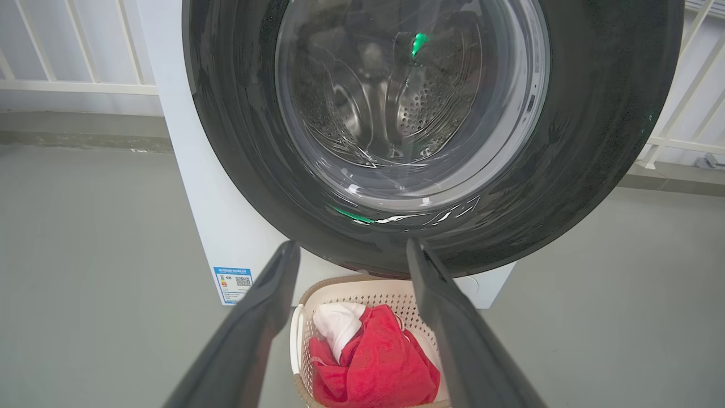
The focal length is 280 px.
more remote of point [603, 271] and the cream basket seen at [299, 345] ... Point [603, 271]
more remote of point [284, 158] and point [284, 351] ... Point [284, 351]
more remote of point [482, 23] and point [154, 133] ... Point [154, 133]
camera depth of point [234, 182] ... 37cm
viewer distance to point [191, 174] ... 39cm
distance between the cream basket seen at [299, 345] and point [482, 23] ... 47cm
